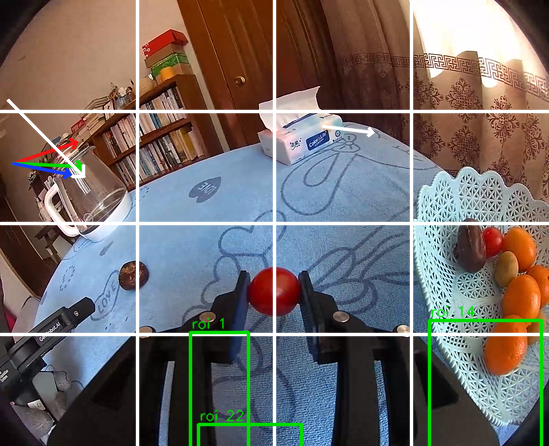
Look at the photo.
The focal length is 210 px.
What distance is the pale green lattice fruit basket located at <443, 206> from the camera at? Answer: roughly 13.2 cm
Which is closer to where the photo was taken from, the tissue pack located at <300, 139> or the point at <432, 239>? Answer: the point at <432, 239>
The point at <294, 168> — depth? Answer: roughly 30.6 cm
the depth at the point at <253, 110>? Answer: roughly 117.1 cm
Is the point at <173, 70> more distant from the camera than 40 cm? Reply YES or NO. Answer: YES
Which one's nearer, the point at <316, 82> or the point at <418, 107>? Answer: the point at <418, 107>
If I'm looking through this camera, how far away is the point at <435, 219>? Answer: roughly 12.8 cm
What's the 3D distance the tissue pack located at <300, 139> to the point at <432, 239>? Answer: roughly 24.4 cm
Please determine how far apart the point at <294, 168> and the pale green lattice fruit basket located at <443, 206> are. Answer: roughly 21.6 cm
